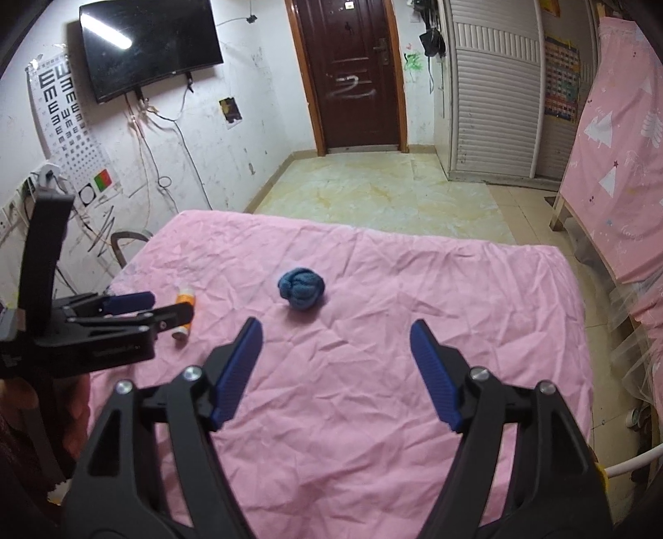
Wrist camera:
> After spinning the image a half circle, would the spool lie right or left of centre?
Right
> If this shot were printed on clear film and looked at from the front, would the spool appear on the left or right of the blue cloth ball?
Left
